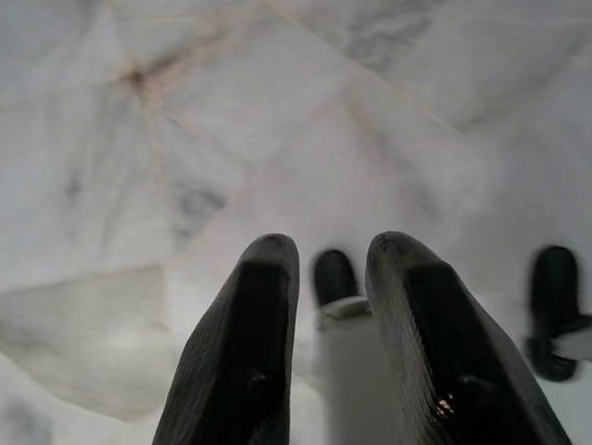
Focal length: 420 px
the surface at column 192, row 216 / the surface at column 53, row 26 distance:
488 millimetres
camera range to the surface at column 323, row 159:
660 millimetres
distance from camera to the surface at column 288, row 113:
666 millimetres
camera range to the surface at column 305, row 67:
664 millimetres
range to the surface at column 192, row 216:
685 millimetres
